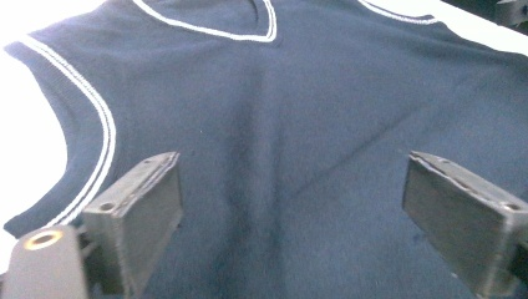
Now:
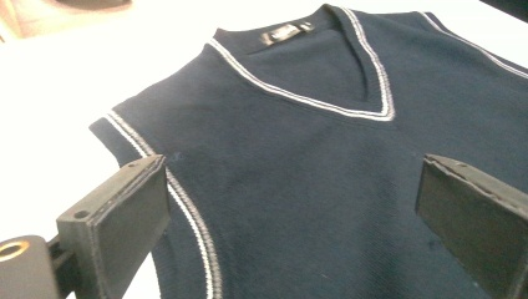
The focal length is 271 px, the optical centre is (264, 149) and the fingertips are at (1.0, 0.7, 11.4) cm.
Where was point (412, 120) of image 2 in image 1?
[291, 41]
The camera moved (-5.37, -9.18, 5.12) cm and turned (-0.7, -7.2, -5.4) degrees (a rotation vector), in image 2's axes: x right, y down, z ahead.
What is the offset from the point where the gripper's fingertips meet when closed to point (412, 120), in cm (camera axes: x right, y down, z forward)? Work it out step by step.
In image 1: (291, 41)
Lens distortion: small
Without the rotation = (291, 41) rotated by (0.7, 7.2, 5.4) degrees = (337, 39)
Shift in y = 39 - 120 = -81 px
Pixels from centre = 39 - 149 = -110 px
Depth = (focal length × move down - pixels from centre × move ahead) / shift = (271 × (-9.18) - (-110) × 5.12) / (-81) = (-2487.78 - (-563.2)) / (-81) = -1924.58 / (-81) = 23.8 cm
Right of the camera = (x - centre x) × depth / focal length = (412 - 264) × 23.8 / 271 = 13.0 cm
Down from the camera = (y - centre y) × depth / focal length = (120 - 149) × 23.8 / 271 = -2.5 cm
Offset = (right, down, depth) - fingertips = (13.0, -2.5, 23.8) - (1.0, 0.7, 11.4) = (12.0, -3.2, 12.4) cm
Between the fingers? no
